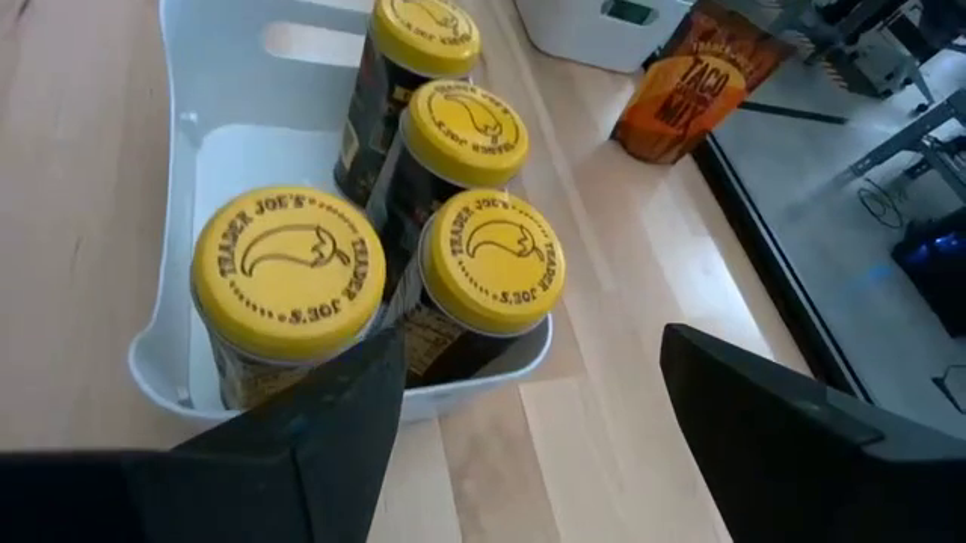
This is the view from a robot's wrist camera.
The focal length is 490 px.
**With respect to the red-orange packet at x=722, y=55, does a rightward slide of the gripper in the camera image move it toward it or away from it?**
Toward it

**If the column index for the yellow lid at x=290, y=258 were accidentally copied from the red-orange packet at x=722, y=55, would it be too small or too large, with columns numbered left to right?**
Too large

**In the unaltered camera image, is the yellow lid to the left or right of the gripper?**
Left

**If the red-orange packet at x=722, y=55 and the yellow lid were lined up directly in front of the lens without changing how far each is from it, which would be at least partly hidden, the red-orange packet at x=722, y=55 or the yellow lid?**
The red-orange packet

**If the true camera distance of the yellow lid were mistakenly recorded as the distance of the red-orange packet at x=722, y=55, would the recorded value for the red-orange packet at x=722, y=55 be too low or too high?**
Too low

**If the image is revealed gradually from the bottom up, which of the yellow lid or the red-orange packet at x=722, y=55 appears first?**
The yellow lid

